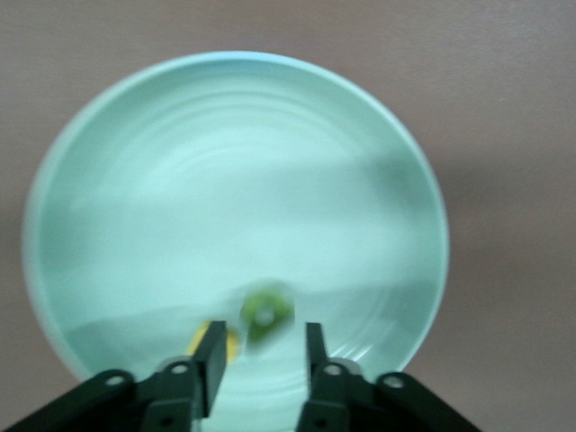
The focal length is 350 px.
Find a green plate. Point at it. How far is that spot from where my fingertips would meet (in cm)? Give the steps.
Where the fingertips would meet: at (267, 344), depth ≈ 16.4 cm
Green plate: at (222, 173), depth ≈ 17.4 cm
Forward = object depth − fingertip depth = 17.4 − 16.4 = 1.0 cm
Right of the fingertips ≈ -2.3 cm
Down from the fingertips ≈ -8.2 cm
Total distance = √(forward² + right² + down²) = √(1.0² + (-2.3)² + (-8.2)²) = 8.6 cm
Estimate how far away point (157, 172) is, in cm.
17.1
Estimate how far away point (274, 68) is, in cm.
15.0
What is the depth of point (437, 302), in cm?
17.6
